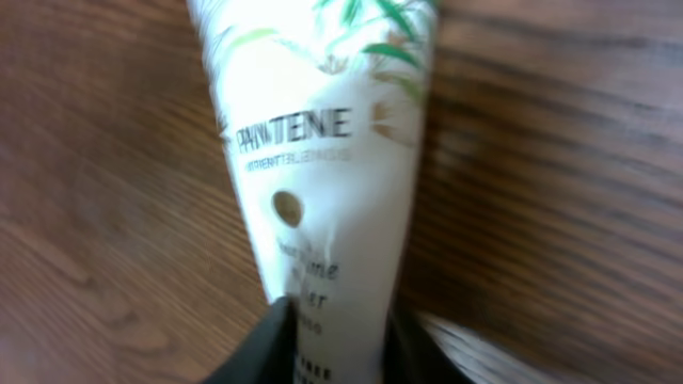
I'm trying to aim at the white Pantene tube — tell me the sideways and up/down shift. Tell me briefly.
Just 5 mm to the left and 64 mm up.
